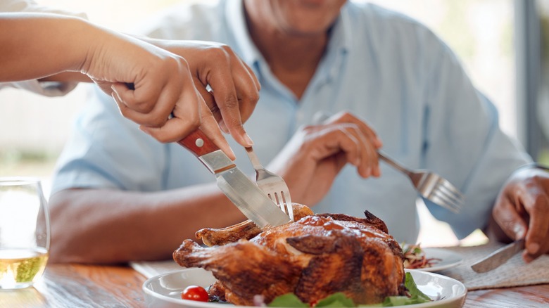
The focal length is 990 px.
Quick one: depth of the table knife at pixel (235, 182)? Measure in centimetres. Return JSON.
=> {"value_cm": 90.6}
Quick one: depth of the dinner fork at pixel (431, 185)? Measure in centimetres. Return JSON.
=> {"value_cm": 129.2}
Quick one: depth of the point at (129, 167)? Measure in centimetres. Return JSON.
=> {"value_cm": 142.5}
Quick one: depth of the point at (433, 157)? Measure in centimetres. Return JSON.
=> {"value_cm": 161.7}
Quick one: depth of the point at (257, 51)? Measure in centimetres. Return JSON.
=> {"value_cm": 152.1}
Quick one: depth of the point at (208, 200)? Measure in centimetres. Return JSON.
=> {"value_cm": 129.4}
